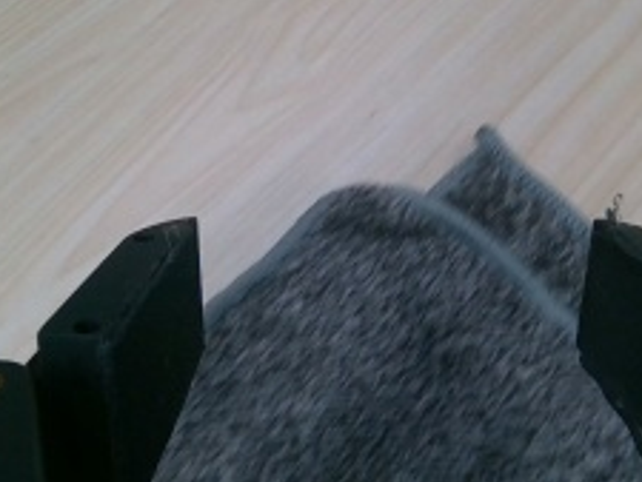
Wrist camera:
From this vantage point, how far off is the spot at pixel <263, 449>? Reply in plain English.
About 6.4 in from the camera.
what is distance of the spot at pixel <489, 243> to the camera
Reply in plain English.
The camera is 6.9 in from the spot at pixel <489, 243>.
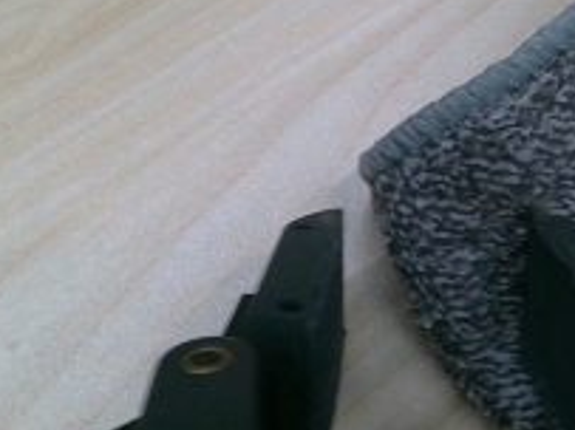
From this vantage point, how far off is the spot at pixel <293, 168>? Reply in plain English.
About 5.0 in from the camera.
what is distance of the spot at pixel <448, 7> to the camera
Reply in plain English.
The camera is 5.5 in from the spot at pixel <448, 7>.
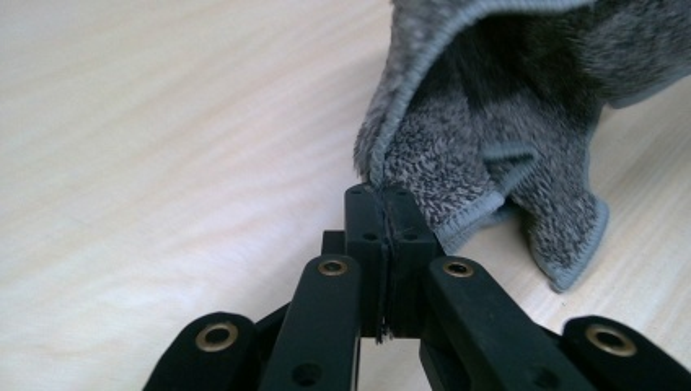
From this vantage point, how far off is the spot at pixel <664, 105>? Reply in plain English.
About 8.6 in from the camera.
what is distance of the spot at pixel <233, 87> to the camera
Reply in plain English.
The camera is 8.3 in from the spot at pixel <233, 87>.
